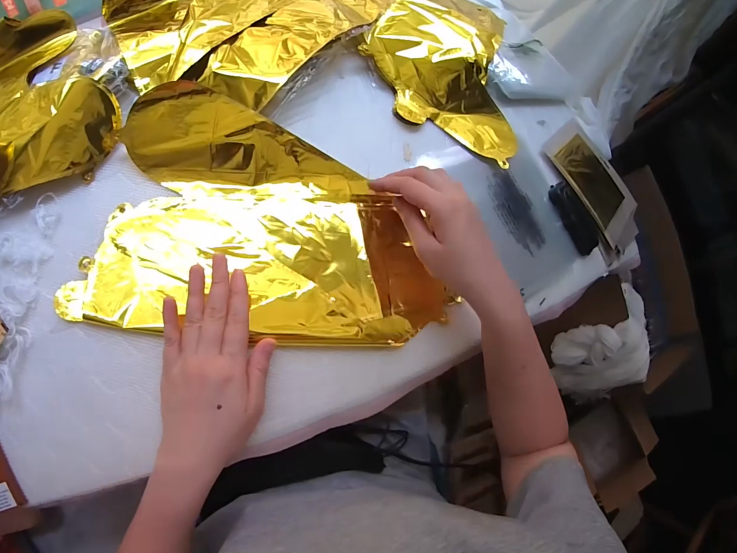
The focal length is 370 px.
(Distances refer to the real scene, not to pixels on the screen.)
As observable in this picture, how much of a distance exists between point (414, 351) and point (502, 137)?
0.33 metres

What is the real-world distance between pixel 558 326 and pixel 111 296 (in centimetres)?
76.9

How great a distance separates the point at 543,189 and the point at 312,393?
0.43 metres

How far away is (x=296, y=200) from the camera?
0.37m

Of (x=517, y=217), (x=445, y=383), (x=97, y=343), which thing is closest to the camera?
(x=97, y=343)

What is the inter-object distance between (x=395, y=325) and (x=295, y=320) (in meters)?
0.10

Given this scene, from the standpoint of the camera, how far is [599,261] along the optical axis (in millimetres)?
508

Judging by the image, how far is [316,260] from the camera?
0.35m

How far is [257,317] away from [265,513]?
18.1cm

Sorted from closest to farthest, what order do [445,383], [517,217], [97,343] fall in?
[97,343] < [517,217] < [445,383]

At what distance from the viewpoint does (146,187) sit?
0.32 metres

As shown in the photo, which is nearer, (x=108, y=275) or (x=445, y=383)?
(x=108, y=275)

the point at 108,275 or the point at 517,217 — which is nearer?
the point at 108,275

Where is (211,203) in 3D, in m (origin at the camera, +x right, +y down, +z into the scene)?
(-0.150, -0.075, 0.338)

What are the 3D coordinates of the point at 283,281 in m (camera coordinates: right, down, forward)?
(-0.076, 0.004, 0.330)

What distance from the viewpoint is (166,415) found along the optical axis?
0.26 metres

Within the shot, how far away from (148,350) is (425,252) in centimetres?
26.3

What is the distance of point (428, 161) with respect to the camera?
0.44 meters

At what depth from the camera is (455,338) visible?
0.39 meters

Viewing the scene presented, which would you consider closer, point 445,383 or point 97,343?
point 97,343

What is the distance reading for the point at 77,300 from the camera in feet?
0.89

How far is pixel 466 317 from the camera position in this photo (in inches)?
15.63

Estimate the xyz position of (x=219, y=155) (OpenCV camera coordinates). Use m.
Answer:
(-0.146, -0.126, 0.343)
